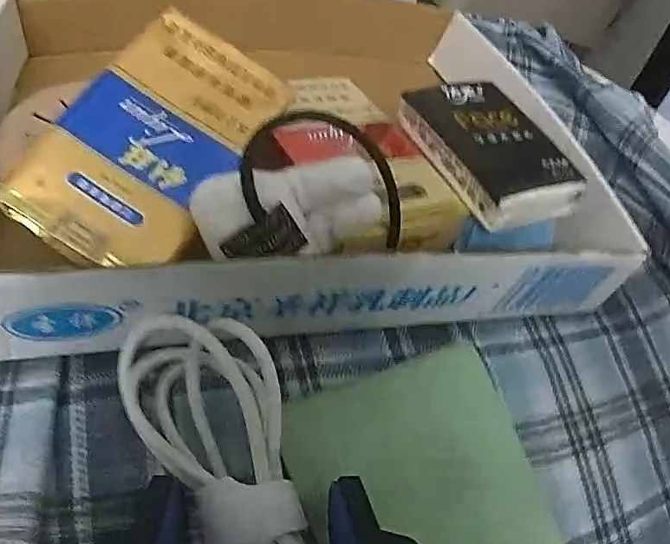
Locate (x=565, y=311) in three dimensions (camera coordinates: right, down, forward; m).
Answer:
(0.093, 0.013, 0.200)

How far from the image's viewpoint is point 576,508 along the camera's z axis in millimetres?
150

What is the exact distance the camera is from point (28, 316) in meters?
0.113

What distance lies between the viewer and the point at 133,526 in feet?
0.282

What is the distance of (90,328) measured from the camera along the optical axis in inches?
4.91

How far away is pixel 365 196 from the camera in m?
0.150

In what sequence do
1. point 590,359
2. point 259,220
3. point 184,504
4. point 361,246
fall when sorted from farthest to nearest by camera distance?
1. point 590,359
2. point 361,246
3. point 259,220
4. point 184,504

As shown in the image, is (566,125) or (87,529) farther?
(566,125)

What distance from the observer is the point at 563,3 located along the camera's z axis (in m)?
1.402

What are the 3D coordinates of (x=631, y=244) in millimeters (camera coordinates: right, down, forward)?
(117, -15, 187)

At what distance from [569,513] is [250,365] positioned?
113 mm

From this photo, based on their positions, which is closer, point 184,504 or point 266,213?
point 184,504

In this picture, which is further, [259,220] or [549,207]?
[549,207]

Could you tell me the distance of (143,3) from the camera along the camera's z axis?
0.227 meters

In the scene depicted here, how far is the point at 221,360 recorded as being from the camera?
0.130m

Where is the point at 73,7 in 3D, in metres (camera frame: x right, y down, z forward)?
(-0.119, -0.134, 0.213)

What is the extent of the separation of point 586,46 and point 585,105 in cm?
168.8

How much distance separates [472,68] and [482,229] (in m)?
0.130

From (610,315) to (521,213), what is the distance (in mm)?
79

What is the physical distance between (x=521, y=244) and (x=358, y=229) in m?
0.073

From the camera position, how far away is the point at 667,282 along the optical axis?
240 mm

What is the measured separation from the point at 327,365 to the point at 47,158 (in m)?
0.102

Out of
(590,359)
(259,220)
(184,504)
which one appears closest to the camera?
(184,504)
